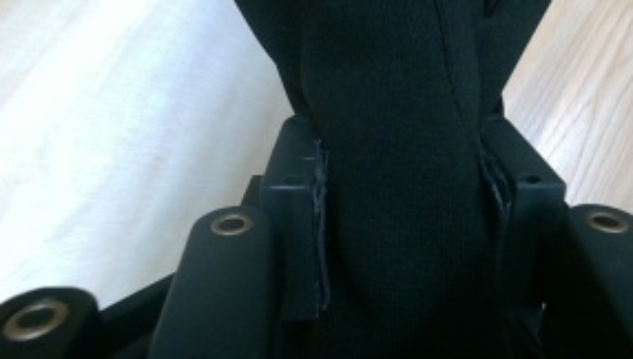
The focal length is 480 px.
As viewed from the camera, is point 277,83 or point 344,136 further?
point 277,83

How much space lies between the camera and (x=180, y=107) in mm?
183

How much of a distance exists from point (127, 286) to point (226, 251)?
0.112m

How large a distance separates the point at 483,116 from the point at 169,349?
0.269 feet

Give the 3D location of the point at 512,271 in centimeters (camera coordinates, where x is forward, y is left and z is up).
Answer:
(8.6, -3.6, -1.7)

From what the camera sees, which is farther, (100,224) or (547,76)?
(547,76)

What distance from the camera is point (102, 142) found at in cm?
17.8

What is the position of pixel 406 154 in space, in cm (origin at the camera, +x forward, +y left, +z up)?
(8.5, -1.6, 0.5)

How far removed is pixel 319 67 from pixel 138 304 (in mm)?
50

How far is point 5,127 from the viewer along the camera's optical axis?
0.177 meters

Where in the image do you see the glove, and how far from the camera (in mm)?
(390,114), 85 mm

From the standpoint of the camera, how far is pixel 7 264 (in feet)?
0.550

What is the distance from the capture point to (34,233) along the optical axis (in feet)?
0.559

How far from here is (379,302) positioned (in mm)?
89

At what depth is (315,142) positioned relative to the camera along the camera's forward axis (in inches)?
3.81

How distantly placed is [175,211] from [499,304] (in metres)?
0.121

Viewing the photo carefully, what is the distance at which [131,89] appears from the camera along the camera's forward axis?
0.183 metres

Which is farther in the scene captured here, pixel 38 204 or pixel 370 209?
pixel 38 204
